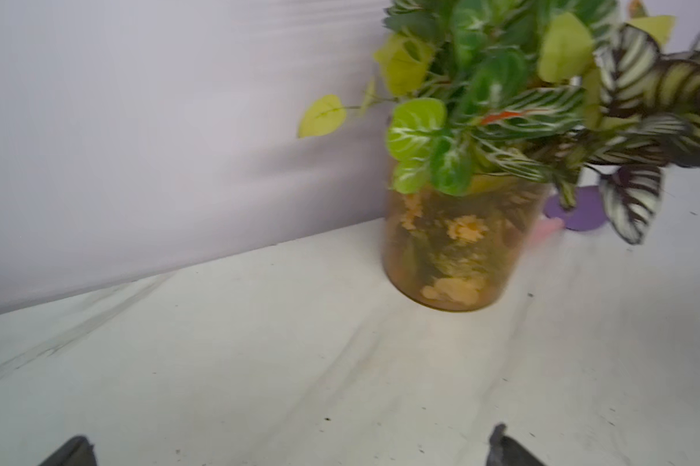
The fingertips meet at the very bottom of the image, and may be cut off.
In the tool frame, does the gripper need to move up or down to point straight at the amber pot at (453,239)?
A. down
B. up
A
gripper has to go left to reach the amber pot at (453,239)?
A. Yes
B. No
B
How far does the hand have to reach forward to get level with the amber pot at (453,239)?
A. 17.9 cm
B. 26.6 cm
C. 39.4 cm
B
